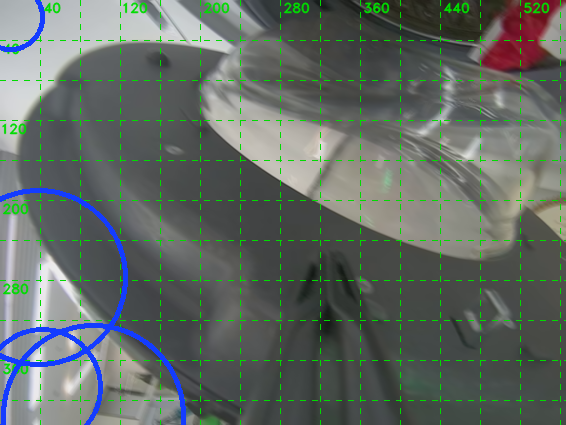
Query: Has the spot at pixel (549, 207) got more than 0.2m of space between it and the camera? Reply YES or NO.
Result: YES
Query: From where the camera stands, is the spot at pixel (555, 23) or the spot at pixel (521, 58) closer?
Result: The spot at pixel (555, 23)
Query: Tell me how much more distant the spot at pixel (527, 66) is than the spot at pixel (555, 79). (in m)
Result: 0.036m
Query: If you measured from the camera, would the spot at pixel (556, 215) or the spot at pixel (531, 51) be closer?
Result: The spot at pixel (531, 51)
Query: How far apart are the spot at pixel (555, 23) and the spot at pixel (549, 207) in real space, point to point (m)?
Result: 0.270m
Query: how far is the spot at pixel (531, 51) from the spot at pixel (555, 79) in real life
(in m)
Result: 0.048m
